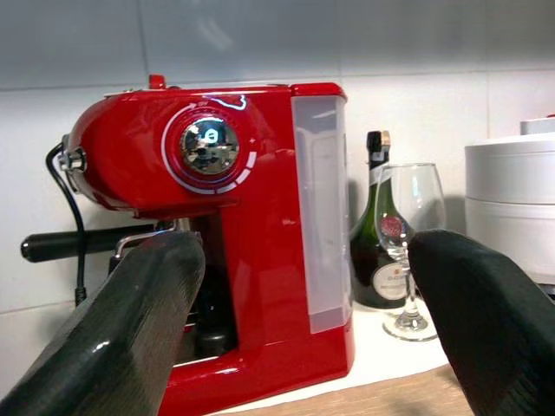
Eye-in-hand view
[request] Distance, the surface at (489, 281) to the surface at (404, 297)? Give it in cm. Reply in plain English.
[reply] The straight-line distance between the surface at (489, 281) and the surface at (404, 297) is 40.9 centimeters.
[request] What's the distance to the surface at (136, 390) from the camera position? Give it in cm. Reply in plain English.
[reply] The surface at (136, 390) lies at roughly 6.1 centimeters from the camera.
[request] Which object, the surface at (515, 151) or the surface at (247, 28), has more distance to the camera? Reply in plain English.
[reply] Comparing the surface at (247, 28) and the surface at (515, 151), the more distant object is the surface at (247, 28).
